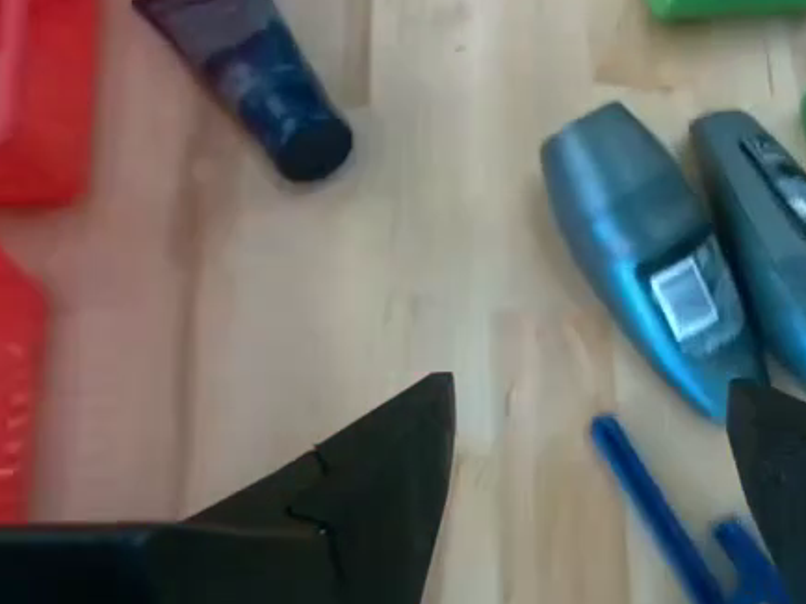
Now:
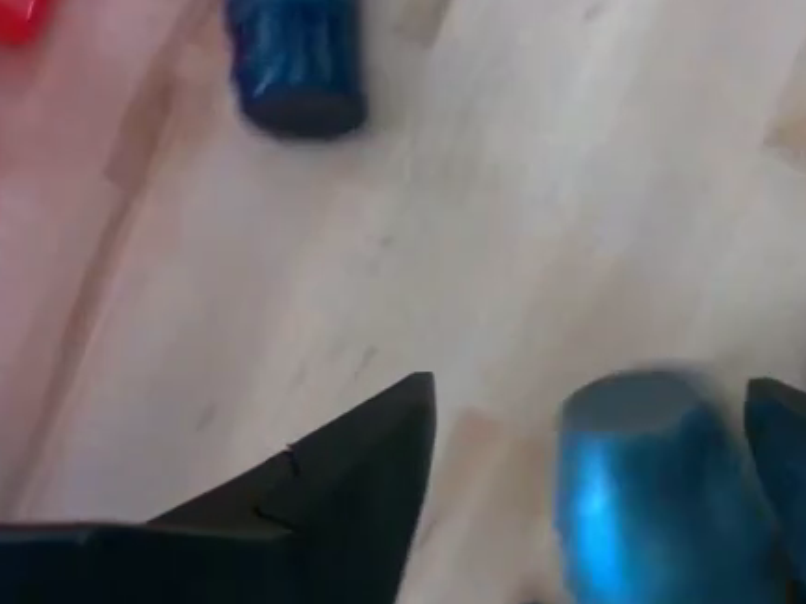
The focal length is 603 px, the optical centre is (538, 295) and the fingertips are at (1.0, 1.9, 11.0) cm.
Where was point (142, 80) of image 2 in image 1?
[175, 190]
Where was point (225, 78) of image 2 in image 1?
[244, 158]
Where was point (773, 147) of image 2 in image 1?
[600, 82]
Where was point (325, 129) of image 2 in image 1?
[330, 162]
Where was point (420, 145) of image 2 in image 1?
[390, 167]
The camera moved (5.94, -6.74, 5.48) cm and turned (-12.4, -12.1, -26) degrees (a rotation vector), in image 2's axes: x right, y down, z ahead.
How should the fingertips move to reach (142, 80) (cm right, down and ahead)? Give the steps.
Same point in image 1: (175, 190)
Lens distortion: small
With the camera's turn undone = (175, 190) rotated by (12.4, 12.1, 26) degrees = (413, -57)
Parallax in x = 413 - 142 = 271 px
Pixels from centre = 413 - 538 = -125 px
Depth = (focal length · move right - pixels from centre · move ahead) / parallax = (603 · 5.94 - (-125) · 5.48) / 271 = (3581.82 - (-685)) / 271 = 4266.82 / 271 = 15.7 cm
Right of the camera ≈ -10.5 cm
Down from the camera ≈ -5.7 cm
From the fingertips = (right, down, depth) - fingertips = (-10.5, -5.7, 15.7) - (1.0, 1.9, 11.0) = (-11.5, -7.6, 4.7) cm
Between the fingers? no
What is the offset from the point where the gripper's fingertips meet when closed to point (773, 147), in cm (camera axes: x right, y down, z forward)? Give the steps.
Same point in image 1: (600, 82)
Lens distortion: small
With the camera's turn undone = (600, 82) rotated by (12.4, 12.1, 26) degrees = (881, -4)
Parallax in y = -4 - 147 = -151 px
Pixels from centre = -4 - 295 = -299 px
Depth = (focal length · move down - pixels from centre · move ahead) / parallax = (603 · (-6.74) - (-299) · 5.48) / (-151) = (-4064.22 - (-1638.52)) / (-151) = -2425.7 / (-151) = 16.1 cm
Right of the camera = (x - centre x) · depth / focal length = (773 - 538) · 16.1 / 603 = 6.3 cm
Down from the camera = (y - centre y) · depth / focal length = (147 - 295) · 16.1 / 603 = -4.0 cm
From the fingertips = (right, down, depth) - fingertips = (6.3, -4.0, 16.1) - (1.0, 1.9, 11.0) = (5.3, -5.9, 5.1) cm
Between the fingers? no
